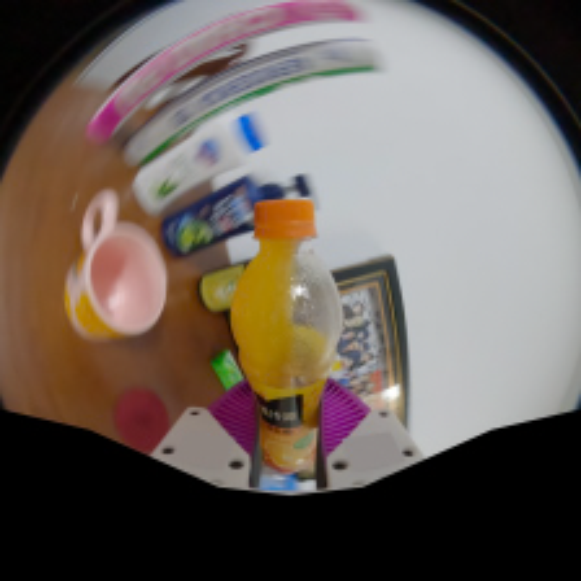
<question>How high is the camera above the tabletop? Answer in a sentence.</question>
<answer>The camera is at 10.4 inches.</answer>
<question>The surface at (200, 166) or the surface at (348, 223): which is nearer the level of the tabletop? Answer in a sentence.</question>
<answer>It's the surface at (200, 166).</answer>
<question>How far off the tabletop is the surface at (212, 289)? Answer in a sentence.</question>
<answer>It's 1.7 inches up.</answer>
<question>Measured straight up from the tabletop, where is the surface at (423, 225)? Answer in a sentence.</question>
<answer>Its height is 18.2 inches.</answer>
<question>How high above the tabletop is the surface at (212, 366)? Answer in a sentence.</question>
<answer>Its height is 0.0 inches.</answer>
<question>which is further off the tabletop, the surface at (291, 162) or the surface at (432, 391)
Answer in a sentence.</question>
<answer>The surface at (432, 391) is higher.</answer>
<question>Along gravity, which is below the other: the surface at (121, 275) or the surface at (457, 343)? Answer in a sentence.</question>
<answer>It's the surface at (121, 275).</answer>
